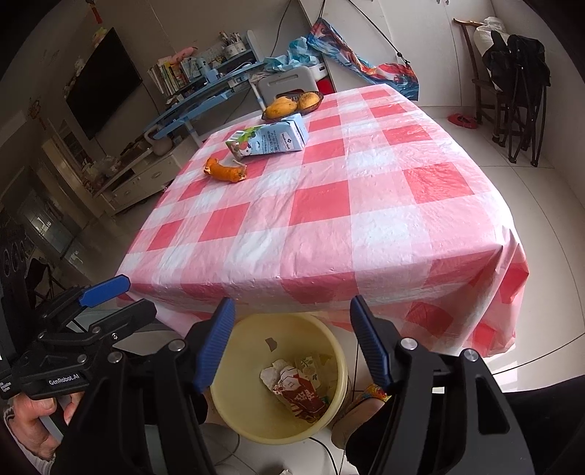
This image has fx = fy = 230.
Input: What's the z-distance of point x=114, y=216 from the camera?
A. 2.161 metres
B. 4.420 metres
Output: A.
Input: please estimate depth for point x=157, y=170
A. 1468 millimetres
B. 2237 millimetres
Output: A.
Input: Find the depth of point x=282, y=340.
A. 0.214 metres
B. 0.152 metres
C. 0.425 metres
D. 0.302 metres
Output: C.
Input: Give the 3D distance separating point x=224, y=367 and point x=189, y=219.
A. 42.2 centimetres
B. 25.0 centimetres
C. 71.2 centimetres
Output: B.
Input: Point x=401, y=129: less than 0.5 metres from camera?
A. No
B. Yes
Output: B.
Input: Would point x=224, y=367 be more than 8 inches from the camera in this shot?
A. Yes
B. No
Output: A.
